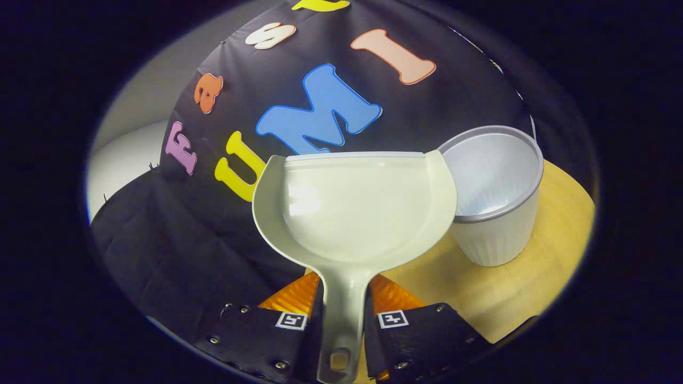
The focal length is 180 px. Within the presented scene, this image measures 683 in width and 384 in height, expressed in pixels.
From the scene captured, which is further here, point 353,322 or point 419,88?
point 419,88

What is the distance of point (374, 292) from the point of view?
0.100 metres

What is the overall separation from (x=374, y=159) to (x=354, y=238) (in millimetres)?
96

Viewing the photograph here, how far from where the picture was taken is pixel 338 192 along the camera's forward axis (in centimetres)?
17.5

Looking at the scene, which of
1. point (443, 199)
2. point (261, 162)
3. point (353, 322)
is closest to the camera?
point (353, 322)

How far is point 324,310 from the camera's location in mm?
86

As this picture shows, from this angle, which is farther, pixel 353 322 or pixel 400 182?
pixel 400 182

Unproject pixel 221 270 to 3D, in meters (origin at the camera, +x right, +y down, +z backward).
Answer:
(-0.710, 0.494, -0.718)

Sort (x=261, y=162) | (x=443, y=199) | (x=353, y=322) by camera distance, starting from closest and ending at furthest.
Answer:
(x=353, y=322), (x=443, y=199), (x=261, y=162)

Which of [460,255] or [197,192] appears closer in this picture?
[460,255]

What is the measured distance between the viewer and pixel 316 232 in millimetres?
165

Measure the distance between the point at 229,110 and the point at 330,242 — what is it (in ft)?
2.174

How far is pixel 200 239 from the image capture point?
70.3cm

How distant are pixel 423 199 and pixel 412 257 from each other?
7.4cm

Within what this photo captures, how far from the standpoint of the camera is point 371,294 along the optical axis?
0.315ft

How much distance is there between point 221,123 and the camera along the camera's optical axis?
1.607 ft

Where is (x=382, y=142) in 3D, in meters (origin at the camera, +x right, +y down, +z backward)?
(0.144, -0.220, -0.572)

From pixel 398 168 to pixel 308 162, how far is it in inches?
3.98

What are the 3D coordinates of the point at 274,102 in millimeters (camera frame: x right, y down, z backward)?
(-234, -363, -467)

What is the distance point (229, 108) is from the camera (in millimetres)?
454

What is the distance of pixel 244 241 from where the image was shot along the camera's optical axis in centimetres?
79.4

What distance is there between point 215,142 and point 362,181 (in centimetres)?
71.0

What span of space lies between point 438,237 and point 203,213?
3.512 ft
